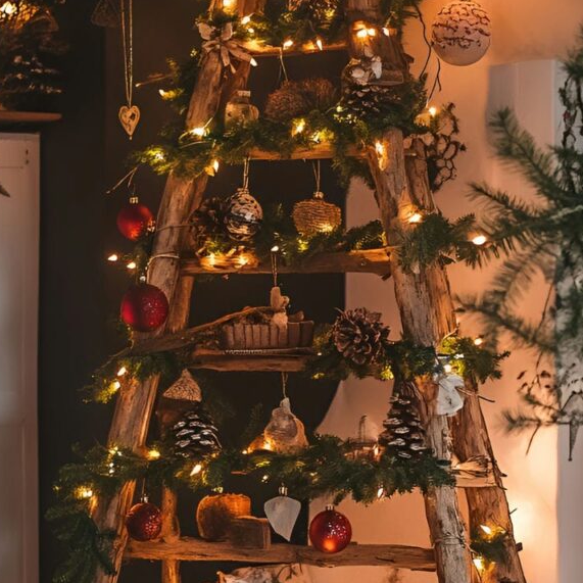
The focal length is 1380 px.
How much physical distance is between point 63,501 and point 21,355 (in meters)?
0.86

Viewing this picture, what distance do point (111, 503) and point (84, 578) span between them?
0.19 m

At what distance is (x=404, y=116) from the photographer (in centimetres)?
328

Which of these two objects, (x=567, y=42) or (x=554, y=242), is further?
(x=567, y=42)

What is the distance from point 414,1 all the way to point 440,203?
564 mm

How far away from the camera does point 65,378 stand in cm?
415

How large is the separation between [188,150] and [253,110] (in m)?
0.20

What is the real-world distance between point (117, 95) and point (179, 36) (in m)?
0.25

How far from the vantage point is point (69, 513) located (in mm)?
3370

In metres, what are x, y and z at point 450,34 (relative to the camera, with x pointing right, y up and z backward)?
(0.39, 0.63, -3.44)

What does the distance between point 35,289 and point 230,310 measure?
0.66 m

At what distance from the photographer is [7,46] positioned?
13.5 ft

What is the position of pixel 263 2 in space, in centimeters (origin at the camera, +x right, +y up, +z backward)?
(-7, 74, -359)

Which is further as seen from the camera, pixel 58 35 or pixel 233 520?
pixel 58 35

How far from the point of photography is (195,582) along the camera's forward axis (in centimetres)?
402

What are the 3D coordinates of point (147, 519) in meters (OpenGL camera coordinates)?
(-0.36, -0.56, -3.39)

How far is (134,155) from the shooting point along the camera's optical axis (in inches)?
139

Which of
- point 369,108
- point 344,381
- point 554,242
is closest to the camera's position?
point 554,242

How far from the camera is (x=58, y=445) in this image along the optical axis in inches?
164

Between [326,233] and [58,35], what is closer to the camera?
[326,233]

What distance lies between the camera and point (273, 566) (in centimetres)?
369

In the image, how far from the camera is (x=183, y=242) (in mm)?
3481

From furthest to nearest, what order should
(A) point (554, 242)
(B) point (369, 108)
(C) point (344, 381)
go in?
1. (C) point (344, 381)
2. (B) point (369, 108)
3. (A) point (554, 242)
